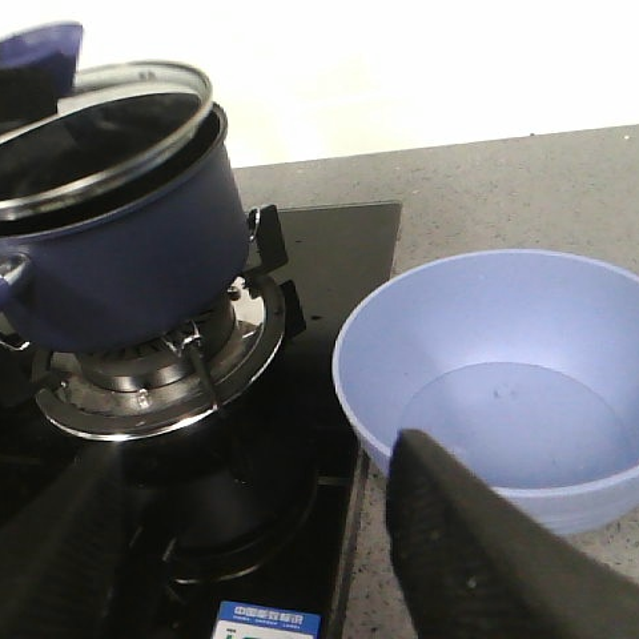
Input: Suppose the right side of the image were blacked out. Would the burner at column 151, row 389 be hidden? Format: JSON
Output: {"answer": "no"}
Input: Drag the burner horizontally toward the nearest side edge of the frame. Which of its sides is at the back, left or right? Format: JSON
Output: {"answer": "right"}
